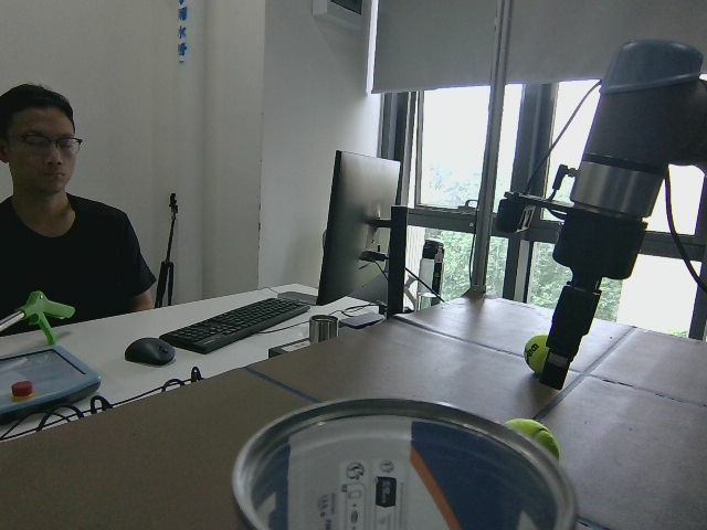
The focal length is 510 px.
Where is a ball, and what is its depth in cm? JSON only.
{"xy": [536, 350], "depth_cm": 82.5}
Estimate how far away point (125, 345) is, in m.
1.17
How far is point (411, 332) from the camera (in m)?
1.03
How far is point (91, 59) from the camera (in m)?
2.46
